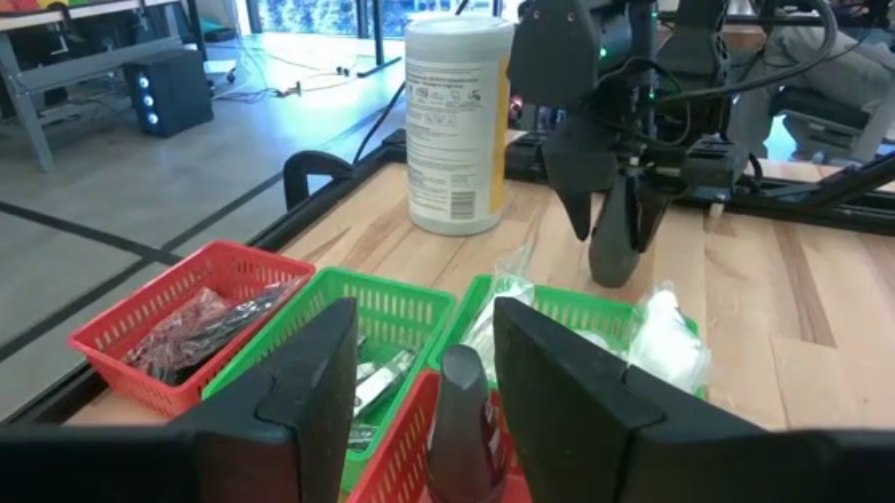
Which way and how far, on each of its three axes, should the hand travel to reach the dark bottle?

2.8 centimetres to the right, 13.4 centimetres down, 9.8 centimetres forward

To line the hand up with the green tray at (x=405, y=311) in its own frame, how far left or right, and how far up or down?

0.4 centimetres to the right, 14.2 centimetres down

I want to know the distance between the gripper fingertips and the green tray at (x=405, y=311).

29.2 centimetres

